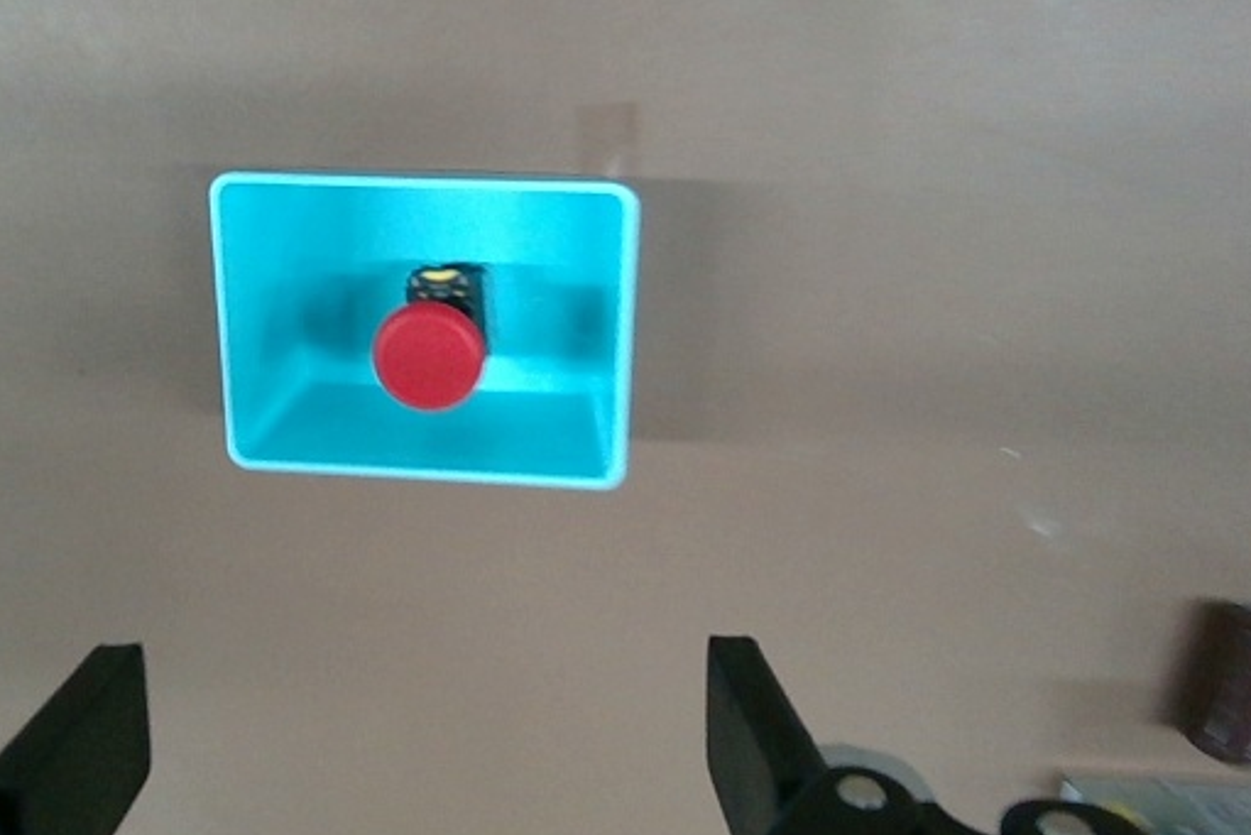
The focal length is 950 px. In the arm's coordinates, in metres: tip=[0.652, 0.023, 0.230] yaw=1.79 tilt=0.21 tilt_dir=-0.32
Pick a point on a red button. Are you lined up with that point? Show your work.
Red button: at (432, 356)
Spot straight below the gripper: (530, 299)
Error right in the picture: about -0.027 m
Error up in the picture: about 0.002 m
Picture right, in the arm's axes = (cos(yaw), sin(yaw)) = (cos(1.79), sin(1.79)) = (-0.217, 0.976)
Picture up, in the arm's axes = (-sin(yaw), cos(yaw)) = (-0.976, -0.217)
Move = error right * picture right + error up * picture up = -0.027 * (-0.217, 0.976) + 0.002 * (-0.976, -0.217) = (0.004, -0.027) m
Goal = tip + move = (0.652, 0.023) + (0.004, -0.027) = (0.656, -0.004) m
Length of the move = sqrt(0.004^2 + (-0.027)^2) = 0.027 m
Lined up (within 0.02 m)? 0.027 >= 0.02, so no
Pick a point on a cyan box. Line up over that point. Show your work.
Cyan box: at (265, 322)
Spot straight below the gripper: (530, 299)
Error right in the picture: about -0.099 m
Error up in the picture: about 0.003 m
Picture right, in the arm's axes = (cos(yaw), sin(yaw)) = (cos(1.79), sin(1.79)) = (-0.217, 0.976)
Picture up, in the arm's axes = (-sin(yaw), cos(yaw)) = (-0.976, -0.217)
Move = error right * picture right + error up * picture up = -0.099 * (-0.217, 0.976) + 0.003 * (-0.976, -0.217) = (0.019, -0.097) m
Goal = tip + move = (0.652, 0.023) + (0.019, -0.097) = (0.671, -0.074) m
Length of the move = sqrt(0.019^2 + (-0.097)^2) = 0.099 m
Lined up before the move (within 0.02 m)? 0.099 >= 0.02, so no
